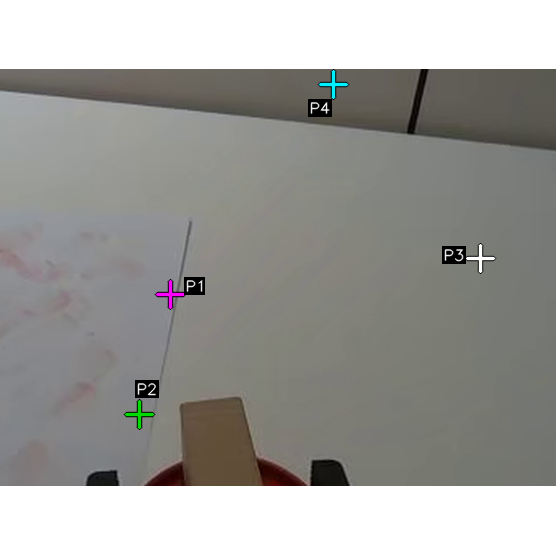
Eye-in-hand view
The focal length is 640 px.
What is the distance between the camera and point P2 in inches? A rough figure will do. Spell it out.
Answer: Nine inches
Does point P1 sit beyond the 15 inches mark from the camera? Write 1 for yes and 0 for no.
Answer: 0
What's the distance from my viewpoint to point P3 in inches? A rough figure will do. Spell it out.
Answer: Twelve inches
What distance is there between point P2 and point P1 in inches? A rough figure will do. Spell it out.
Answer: Three inches
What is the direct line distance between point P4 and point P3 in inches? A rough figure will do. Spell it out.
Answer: Six inches
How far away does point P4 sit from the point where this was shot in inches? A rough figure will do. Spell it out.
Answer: Sixteen inches
